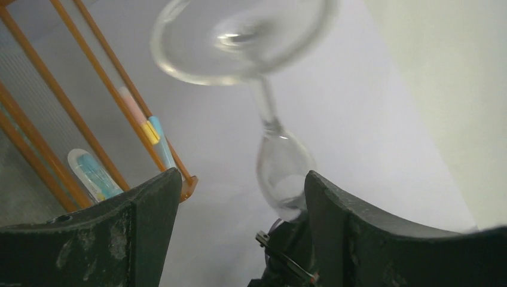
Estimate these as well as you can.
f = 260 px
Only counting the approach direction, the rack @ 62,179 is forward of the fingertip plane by 0.139 meters.
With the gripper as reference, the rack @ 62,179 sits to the left.
